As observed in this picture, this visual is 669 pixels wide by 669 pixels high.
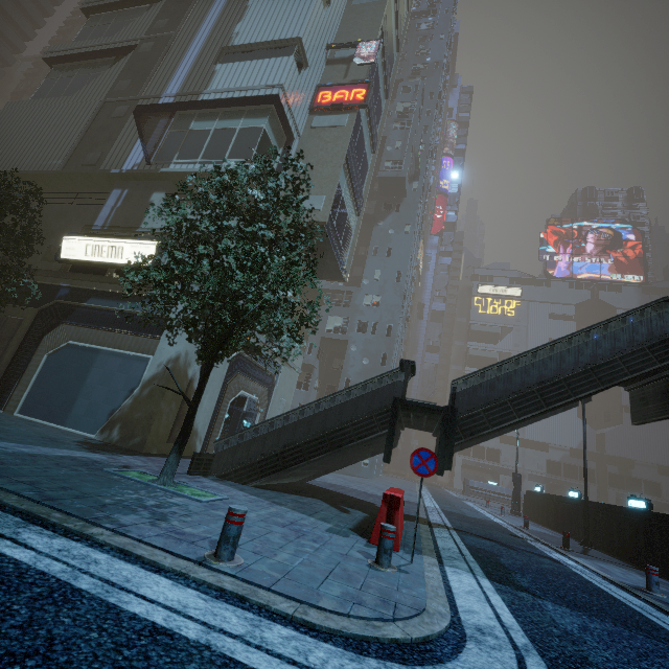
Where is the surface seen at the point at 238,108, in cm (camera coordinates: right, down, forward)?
(-511, -1208, 1786)

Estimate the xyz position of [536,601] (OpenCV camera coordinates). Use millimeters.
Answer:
(3184, 4204, 5266)

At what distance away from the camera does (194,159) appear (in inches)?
677

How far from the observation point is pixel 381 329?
32812mm

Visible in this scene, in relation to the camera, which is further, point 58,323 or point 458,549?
point 58,323

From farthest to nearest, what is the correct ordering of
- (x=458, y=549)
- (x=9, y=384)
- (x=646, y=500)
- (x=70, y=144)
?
(x=70, y=144) → (x=9, y=384) → (x=646, y=500) → (x=458, y=549)

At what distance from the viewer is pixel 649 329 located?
877 cm

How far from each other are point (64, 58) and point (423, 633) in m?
37.0

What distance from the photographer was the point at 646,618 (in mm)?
5793

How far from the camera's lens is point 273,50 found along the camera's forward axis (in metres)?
18.8

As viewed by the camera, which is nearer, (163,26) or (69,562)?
(69,562)

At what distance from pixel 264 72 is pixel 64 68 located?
1832 cm

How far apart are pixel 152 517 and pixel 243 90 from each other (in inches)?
789

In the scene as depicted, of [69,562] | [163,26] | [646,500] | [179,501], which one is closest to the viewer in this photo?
[69,562]

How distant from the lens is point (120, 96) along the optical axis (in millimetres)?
19969

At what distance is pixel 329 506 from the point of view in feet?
30.5

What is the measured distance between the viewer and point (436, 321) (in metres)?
73.2

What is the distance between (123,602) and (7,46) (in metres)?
81.2

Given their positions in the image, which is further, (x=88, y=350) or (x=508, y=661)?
(x=88, y=350)

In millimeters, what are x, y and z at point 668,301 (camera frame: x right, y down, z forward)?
(8807, -868, 8820)

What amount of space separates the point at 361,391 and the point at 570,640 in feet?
21.1

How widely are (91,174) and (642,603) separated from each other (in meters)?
25.4

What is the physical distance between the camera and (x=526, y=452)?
64.5 metres
